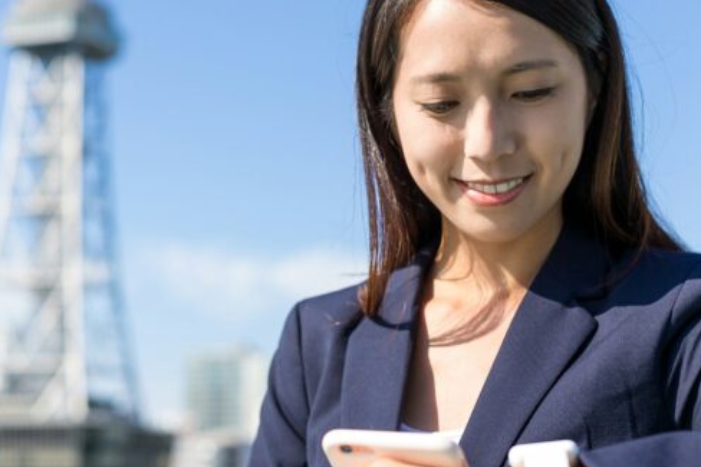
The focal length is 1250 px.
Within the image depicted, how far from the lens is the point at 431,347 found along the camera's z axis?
1343 millimetres

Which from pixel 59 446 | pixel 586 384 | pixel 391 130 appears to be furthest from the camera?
pixel 59 446

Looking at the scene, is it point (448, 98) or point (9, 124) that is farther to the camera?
point (9, 124)

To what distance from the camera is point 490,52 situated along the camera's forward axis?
1.16 metres

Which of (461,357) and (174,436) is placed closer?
(461,357)

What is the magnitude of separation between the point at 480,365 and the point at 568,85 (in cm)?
30

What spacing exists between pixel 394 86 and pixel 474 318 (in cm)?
26

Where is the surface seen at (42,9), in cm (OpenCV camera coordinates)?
(-1850, -1347, 7408)

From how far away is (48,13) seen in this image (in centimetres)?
7379

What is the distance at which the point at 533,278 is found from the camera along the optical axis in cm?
132

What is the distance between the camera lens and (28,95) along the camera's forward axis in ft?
244

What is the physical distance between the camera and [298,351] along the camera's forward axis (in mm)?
1423

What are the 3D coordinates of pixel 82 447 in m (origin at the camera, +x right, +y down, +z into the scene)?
(-14.56, 11.65, 66.95)

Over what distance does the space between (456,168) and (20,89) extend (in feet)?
251

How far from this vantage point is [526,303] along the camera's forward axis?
4.08 ft

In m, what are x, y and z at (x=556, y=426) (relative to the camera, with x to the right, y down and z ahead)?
(0.19, 0.18, 1.16)

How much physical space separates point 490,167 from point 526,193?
0.16ft

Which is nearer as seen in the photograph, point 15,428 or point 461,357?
point 461,357

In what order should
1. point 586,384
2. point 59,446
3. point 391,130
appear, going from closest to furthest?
point 586,384, point 391,130, point 59,446

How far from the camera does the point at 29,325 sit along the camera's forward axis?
70971 mm

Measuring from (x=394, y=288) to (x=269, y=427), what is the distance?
0.69ft

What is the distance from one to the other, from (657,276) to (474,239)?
0.66 feet

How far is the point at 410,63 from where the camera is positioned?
4.01 ft
